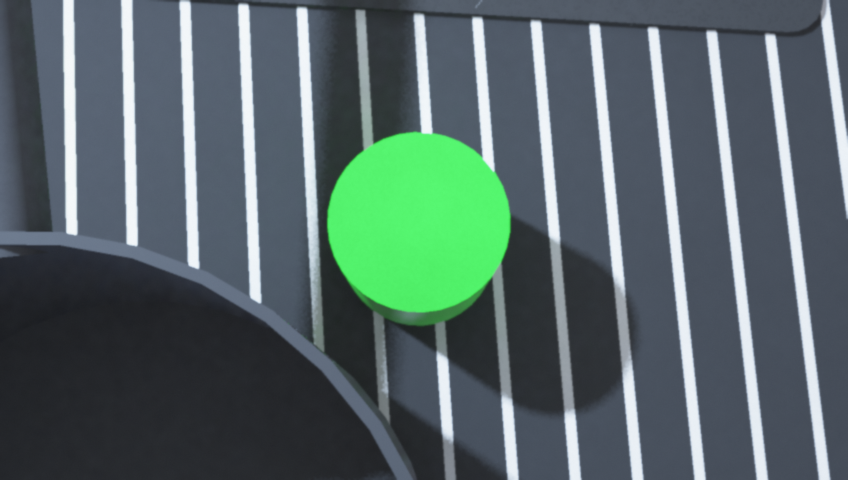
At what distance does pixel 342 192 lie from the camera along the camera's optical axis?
29.1 cm

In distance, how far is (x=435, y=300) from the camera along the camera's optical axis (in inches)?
11.29

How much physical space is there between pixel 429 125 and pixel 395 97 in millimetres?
16

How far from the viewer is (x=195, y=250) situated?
34.6 centimetres

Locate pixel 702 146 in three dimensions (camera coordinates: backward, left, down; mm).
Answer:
(-353, -97, -33)

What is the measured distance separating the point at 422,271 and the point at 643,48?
13.0 centimetres

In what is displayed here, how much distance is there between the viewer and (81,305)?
332 millimetres

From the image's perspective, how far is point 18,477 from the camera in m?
0.330

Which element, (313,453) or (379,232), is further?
(313,453)

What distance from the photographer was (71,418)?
1.094 feet

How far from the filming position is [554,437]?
337mm

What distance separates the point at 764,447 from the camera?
0.337m

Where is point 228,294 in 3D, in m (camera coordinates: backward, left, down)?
(-0.229, 0.044, 0.012)

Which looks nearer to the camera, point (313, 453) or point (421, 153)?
point (421, 153)

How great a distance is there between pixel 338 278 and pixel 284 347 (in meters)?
0.030

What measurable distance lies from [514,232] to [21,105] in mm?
170
